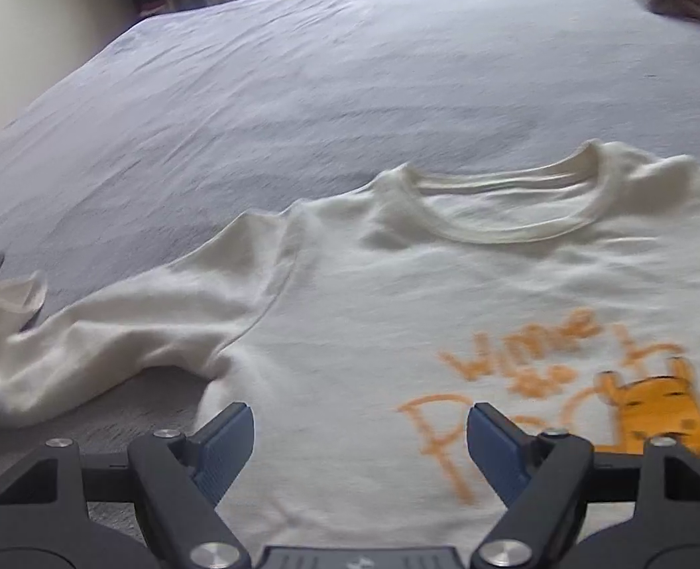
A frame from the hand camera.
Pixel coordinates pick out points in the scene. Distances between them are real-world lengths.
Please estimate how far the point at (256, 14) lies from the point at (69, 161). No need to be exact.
70 centimeters.
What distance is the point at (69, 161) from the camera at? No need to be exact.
61 centimeters.
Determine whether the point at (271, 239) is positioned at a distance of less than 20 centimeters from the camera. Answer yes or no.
No.
